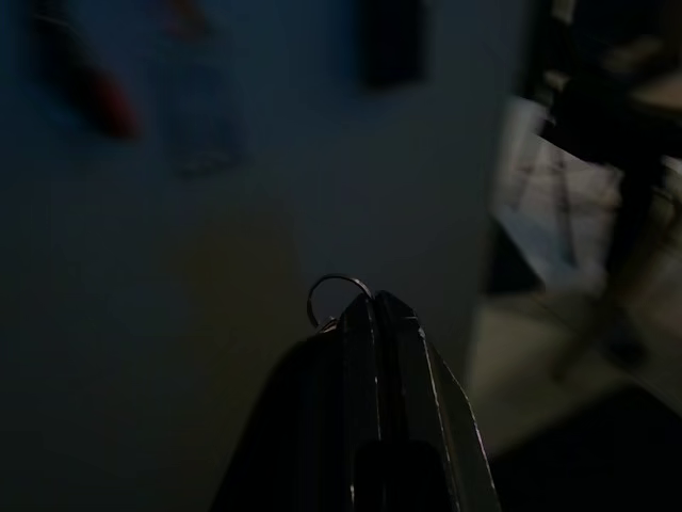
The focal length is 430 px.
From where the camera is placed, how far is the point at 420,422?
2.57 inches

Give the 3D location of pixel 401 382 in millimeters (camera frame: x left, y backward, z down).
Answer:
(-11, -71, 21)

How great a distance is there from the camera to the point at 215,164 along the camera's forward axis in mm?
318

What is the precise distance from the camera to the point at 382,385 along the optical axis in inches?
2.83

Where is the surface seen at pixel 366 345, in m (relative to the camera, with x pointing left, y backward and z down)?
(-0.005, -0.081, 0.017)

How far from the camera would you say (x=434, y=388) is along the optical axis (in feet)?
0.235

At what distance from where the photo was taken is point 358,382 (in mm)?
72

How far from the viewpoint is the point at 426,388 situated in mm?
71

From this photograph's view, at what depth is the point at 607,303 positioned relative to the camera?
894 millimetres

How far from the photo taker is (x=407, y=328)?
8.6 cm

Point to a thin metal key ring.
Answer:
[339, 286]
